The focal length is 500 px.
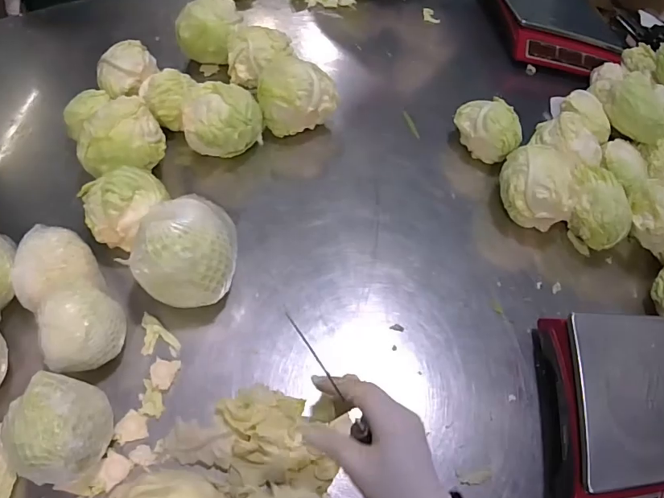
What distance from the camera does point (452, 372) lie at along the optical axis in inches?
24.92

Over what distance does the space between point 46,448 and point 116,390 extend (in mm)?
162

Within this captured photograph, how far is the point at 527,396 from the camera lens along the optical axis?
62.2 centimetres

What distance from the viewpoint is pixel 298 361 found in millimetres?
616

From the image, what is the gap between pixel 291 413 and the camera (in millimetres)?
562

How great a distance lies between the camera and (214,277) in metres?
0.586

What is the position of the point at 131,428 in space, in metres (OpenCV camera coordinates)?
(-0.245, 0.225, 0.552)

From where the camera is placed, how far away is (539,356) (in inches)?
25.42

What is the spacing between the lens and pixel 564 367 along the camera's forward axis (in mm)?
569

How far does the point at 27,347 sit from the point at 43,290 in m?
0.124

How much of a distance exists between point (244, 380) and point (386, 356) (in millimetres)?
186

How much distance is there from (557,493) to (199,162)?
0.736 metres

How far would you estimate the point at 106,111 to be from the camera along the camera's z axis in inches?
26.09

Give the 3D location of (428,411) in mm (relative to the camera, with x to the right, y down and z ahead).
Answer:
(132, 198, 603)

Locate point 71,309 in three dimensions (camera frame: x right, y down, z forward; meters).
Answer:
(-0.312, 0.070, 0.534)

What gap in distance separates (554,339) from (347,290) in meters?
0.299

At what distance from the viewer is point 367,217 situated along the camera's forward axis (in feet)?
2.469
